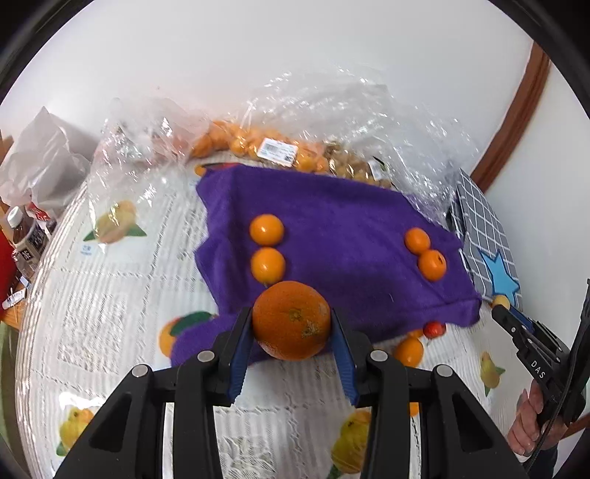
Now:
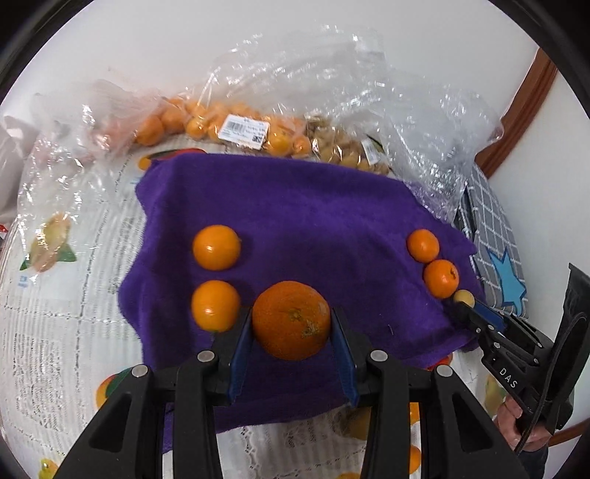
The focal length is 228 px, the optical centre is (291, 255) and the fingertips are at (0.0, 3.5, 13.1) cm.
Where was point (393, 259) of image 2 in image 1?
[393, 250]
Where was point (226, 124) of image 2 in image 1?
[263, 145]
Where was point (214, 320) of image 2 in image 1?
[269, 275]
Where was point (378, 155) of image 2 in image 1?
[382, 172]
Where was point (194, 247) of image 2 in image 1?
[251, 228]
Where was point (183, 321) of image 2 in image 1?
[242, 278]
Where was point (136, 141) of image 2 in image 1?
[190, 152]
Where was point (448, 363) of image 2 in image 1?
[442, 333]
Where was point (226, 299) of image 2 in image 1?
[277, 261]
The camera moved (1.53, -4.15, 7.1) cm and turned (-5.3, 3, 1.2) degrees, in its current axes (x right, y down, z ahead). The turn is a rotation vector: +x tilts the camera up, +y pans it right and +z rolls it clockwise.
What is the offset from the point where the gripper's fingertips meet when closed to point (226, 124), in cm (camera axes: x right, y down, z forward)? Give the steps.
Same point in image 1: (263, 145)
Lens distortion: too large to triangulate
Depth ~ 24.0 cm
Right of the camera ~ -8.1 cm
Down from the camera ~ -16.3 cm
From the fingertips = (right, down, depth) - fingertips = (-8.1, -16.3, 24.0) - (0.0, 3.5, 13.1) = (-8.1, -19.8, 10.9) cm
Between the fingers? no
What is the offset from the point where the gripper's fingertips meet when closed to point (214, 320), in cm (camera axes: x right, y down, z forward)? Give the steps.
Same point in image 1: (269, 275)
Lens distortion: too large to triangulate
Depth ~ 12.6 cm
Right of the camera ~ -4.6 cm
Down from the camera ~ 3.9 cm
From the fingertips = (right, down, depth) - fingertips = (-4.6, 3.9, 12.6) - (0.0, 3.5, 13.1) = (-4.6, 0.4, -0.5) cm
Between the fingers? maybe
